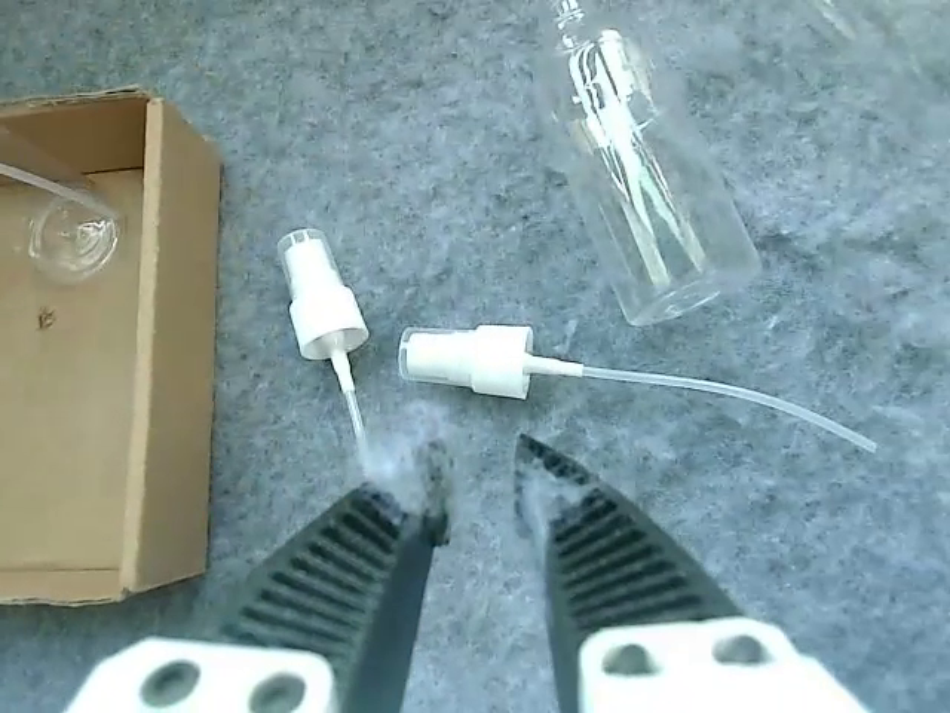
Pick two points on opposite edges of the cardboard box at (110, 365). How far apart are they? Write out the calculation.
Real size ≈ 15.5 cm
Edge pixels: (110, 92), (110, 600)
Size in the image = 600 − 92 = 508 px
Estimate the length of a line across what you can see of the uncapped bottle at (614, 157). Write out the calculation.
Real size ≈ 4.5 cm
Edge pixels: (567, 180), (689, 122)
Size in the image = √((689 − 567)² + (180 − 122)²) = 135 px
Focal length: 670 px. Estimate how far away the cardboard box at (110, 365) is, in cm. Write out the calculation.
Depth = focal length × real size ÷ size in the image = 670 × 15.5 ÷ 508 = 20.4 cm
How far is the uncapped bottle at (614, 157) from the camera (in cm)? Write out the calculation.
Depth = focal length × real size ÷ size in the image = 670 × 4.5 ÷ 135 = 22.3 cm
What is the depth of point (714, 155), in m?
0.23
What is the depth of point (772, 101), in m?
0.23
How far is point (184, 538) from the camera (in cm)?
21.0
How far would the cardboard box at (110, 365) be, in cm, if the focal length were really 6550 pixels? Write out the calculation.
Depth = focal length × real size ÷ size in the image = 6550 × 15.5 ÷ 508 = 199.9 cm
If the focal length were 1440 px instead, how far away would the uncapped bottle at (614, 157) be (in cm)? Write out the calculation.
Depth = focal length × real size ÷ size in the image = 1440 × 4.5 ÷ 135 = 48.0 cm
